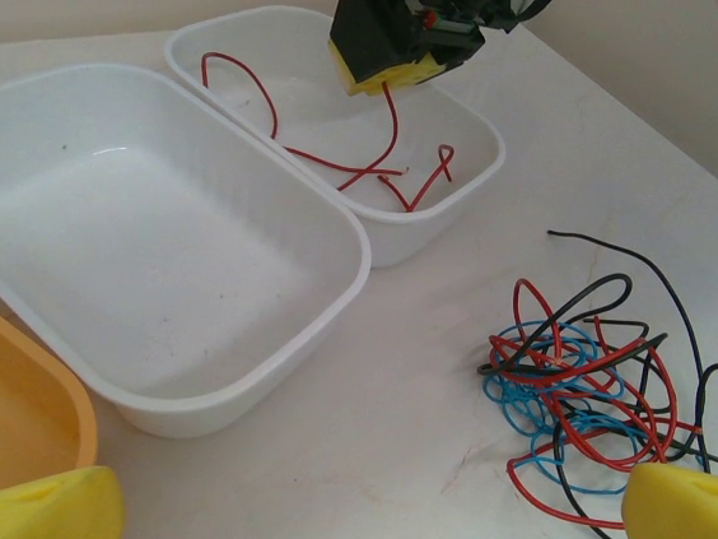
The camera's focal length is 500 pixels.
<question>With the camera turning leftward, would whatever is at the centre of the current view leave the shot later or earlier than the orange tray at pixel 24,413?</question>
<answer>earlier</answer>
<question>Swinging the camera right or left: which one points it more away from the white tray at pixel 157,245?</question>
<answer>right</answer>
